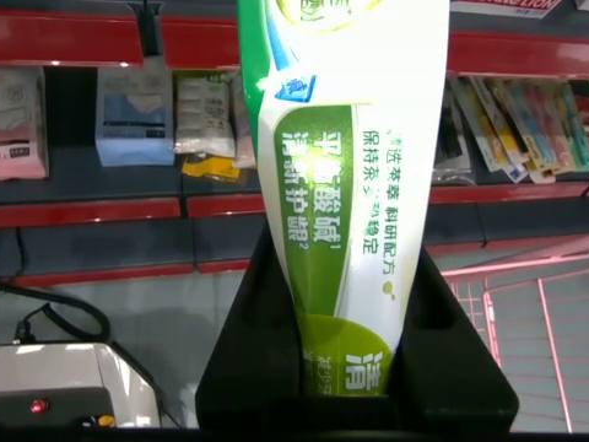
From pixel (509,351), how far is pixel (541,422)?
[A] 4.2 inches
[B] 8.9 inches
[B] 8.9 inches
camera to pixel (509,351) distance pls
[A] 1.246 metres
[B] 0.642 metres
[A] 1.246 metres
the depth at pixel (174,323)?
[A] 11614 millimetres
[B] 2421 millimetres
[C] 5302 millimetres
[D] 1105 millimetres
[D] 1105 millimetres
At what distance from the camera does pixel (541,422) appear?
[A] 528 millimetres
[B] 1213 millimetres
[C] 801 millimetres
[B] 1213 millimetres
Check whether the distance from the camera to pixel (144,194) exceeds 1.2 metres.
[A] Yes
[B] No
[B] No
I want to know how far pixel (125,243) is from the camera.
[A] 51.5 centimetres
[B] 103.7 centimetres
[B] 103.7 centimetres
